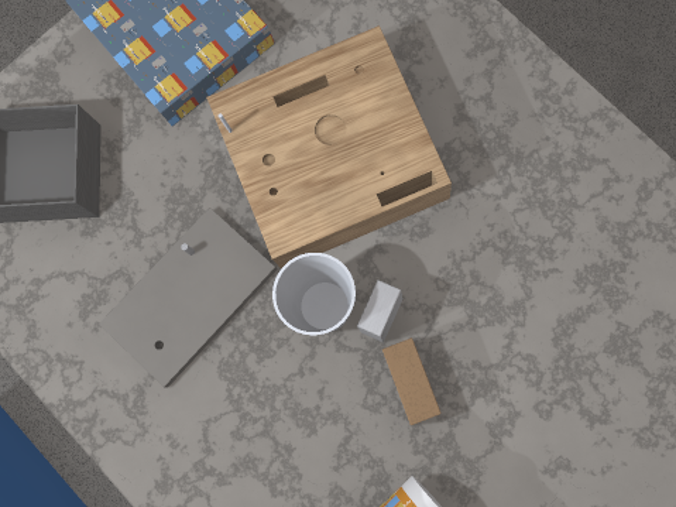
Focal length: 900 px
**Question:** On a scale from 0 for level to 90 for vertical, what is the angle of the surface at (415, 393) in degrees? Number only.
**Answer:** 0

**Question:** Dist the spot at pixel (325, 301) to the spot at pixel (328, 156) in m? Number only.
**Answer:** 0.160

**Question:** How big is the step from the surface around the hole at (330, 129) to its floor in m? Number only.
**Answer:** 0.005

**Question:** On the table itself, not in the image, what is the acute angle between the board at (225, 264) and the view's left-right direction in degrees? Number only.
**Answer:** 47

